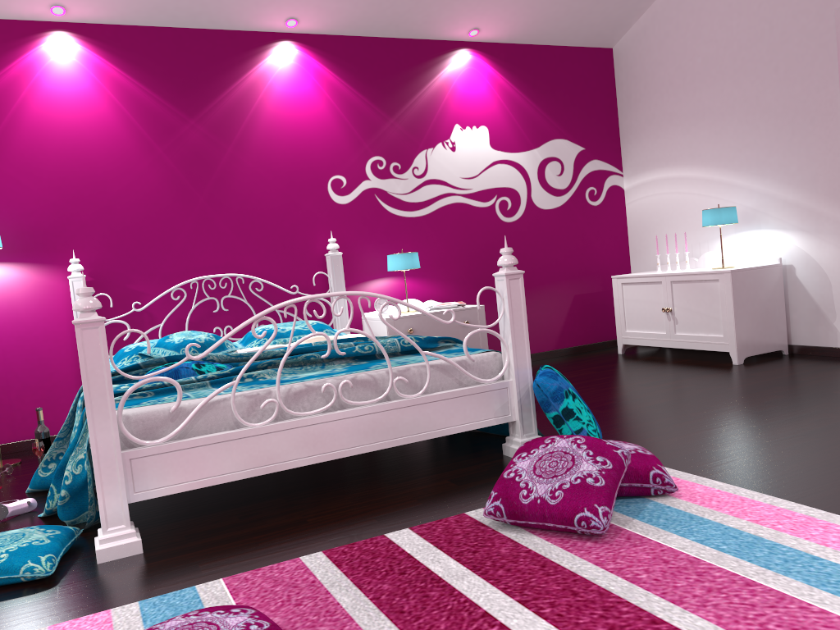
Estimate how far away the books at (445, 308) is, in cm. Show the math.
Edge pixels: (429, 309), (464, 306)
Physical size ≈ 24.8 cm
Size in pixels = √((464 − 429)² + (309 − 306)²) = 35 px
Focal length ≈ 730 px
Distance = focal length × physical size ÷ size in pixels = 730 × 24.8 ÷ 35 = 517.3 cm
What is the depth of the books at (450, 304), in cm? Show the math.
Edge pixels: (431, 306), (465, 305)
Physical size ≈ 24.2 cm
Size in pixels = √((465 − 431)² + (306 − 305)²) = 34 px
Distance = focal length × physical size ÷ size in pixels = 730 × 24.2 ÷ 34 = 519.6 cm
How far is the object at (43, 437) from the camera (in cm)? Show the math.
Edge pixels: (42, 410), (38, 460)
Physical size ≈ 25.9 cm
Size in pixels = √((42 − 38)² + (460 − 410)²) = 50 px
Distance = focal length × physical size ÷ size in pixels = 730 × 25.9 ÷ 50 = 378.1 cm
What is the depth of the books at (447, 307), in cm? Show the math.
Edge pixels: (429, 309), (464, 305)
Physical size ≈ 24.6 cm
Size in pixels = √((464 − 429)² + (309 − 305)²) = 35 px
Distance = focal length × physical size ÷ size in pixels = 730 × 24.6 ÷ 35 = 513.1 cm
